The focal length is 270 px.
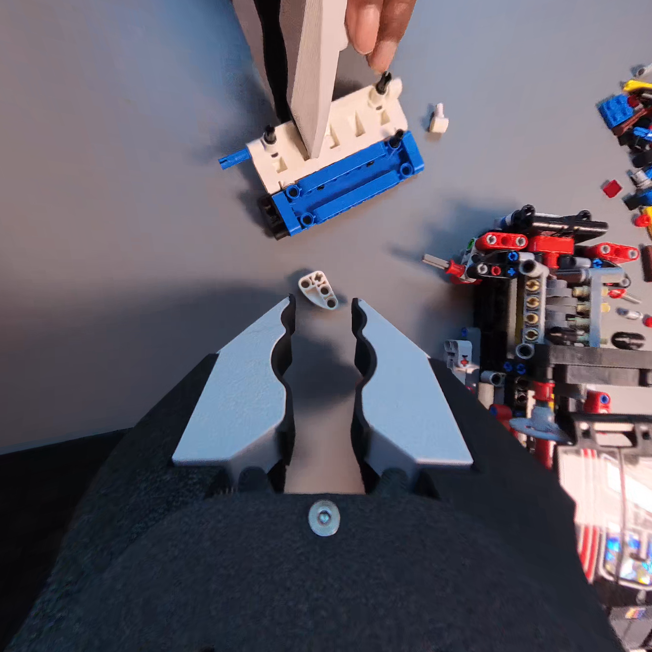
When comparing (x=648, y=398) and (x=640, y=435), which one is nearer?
(x=640, y=435)

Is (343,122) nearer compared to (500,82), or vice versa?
(343,122)

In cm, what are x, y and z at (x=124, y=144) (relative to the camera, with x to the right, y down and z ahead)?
(-11.0, -9.9, 15.0)

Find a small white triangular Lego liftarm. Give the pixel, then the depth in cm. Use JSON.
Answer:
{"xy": [318, 290], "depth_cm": 15.1}

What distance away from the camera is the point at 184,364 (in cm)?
15.1

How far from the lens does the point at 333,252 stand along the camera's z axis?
16.0 cm

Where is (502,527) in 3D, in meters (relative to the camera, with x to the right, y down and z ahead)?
(0.033, 0.038, 0.052)

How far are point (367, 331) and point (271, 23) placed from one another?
0.140 metres

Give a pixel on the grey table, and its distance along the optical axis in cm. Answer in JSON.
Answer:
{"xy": [106, 176], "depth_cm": 14.8}

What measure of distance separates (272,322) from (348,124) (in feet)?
0.390

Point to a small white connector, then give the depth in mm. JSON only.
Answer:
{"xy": [438, 120], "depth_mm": 158}

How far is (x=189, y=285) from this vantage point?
152mm

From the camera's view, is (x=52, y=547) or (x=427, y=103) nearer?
(x=52, y=547)

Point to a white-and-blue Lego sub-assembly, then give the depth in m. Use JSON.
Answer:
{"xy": [331, 159], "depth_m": 0.149}

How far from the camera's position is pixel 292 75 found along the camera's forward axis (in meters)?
0.116

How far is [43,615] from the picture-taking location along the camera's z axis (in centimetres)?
4.2

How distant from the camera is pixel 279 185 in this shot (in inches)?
5.75

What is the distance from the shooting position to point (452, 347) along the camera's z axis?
0.155m

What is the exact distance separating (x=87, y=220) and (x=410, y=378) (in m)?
0.182

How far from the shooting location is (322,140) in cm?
13.9

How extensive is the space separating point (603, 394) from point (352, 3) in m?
0.227
